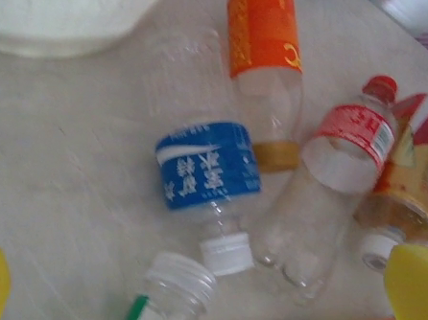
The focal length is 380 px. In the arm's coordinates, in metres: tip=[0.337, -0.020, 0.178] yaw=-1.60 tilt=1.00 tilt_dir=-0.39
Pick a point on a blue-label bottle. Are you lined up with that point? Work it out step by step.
Blue-label bottle: at (209, 165)
Where the gripper would land if it went straight down: (66, 288)
Offset right in the image: about 0.060 m
Offset up in the image: about 0.065 m
Image right, in the arm's axes = (cos(yaw), sin(yaw)) = (cos(-1.60), sin(-1.60)) = (-0.029, -1.000)
Image up, in the arm's axes = (-sin(yaw), cos(yaw)) = (1.000, -0.029)
Move = offset right * image right + offset up * image up = 0.060 * (-0.029, -1.000) + 0.065 * (1.000, -0.029) = (0.063, -0.062) m
Target = tip + move = (0.337, -0.020) + (0.063, -0.062) = (0.400, -0.082) m
Distance to move = sqrt(0.063^2 + (-0.062)^2) = 0.088 m
Lined up (within 0.02 m)? 0.088 >= 0.02, so no
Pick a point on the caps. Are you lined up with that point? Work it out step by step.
Caps: at (228, 254)
Where the gripper would land if it went straight down: (66, 288)
Offset right in the image: about 0.083 m
Offset up in the image: about 0.017 m
Image right, in the arm's axes = (cos(yaw), sin(yaw)) = (cos(-1.60), sin(-1.60)) = (-0.029, -1.000)
Image up, in the arm's axes = (-sin(yaw), cos(yaw)) = (1.000, -0.029)
Move = offset right * image right + offset up * image up = 0.083 * (-0.029, -1.000) + 0.017 * (1.000, -0.029) = (0.015, -0.083) m
Target = tip + move = (0.337, -0.020) + (0.015, -0.083) = (0.352, -0.103) m
Distance to move = sqrt(0.015^2 + (-0.083)^2) = 0.084 m
Lined up (within 0.02 m)? 0.084 >= 0.02, so no
